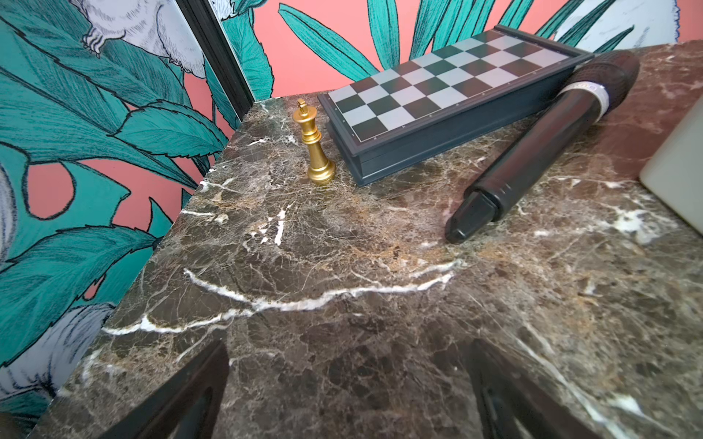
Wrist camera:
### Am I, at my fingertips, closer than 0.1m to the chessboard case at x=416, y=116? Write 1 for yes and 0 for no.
0

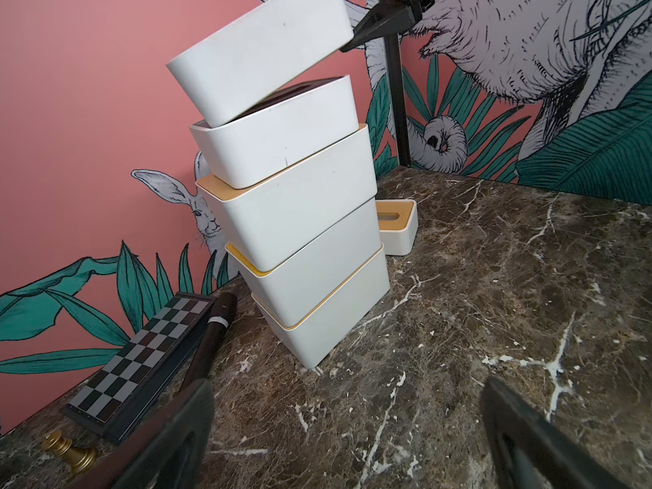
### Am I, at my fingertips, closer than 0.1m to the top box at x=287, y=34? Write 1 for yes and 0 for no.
0

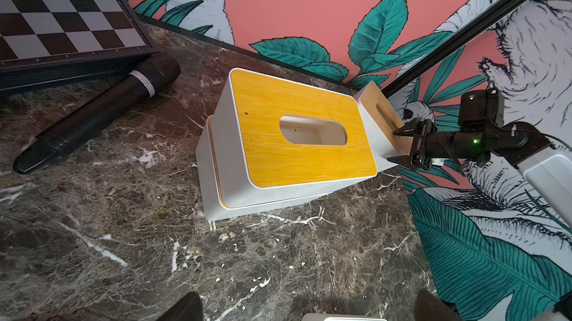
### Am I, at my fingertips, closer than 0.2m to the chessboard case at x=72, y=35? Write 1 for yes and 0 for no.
0

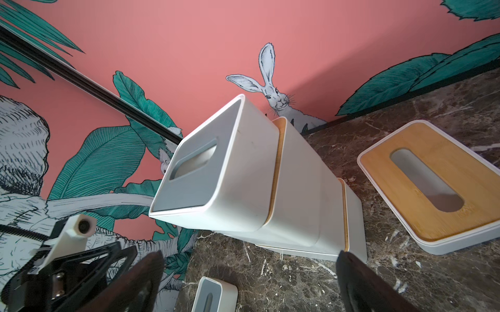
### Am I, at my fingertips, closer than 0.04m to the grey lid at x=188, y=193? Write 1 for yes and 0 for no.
0

